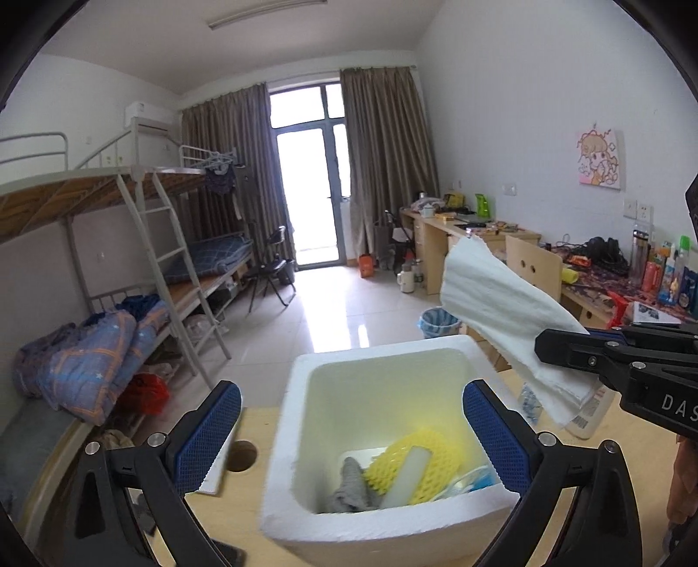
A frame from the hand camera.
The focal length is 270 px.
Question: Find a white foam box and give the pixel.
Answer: column 284, row 441

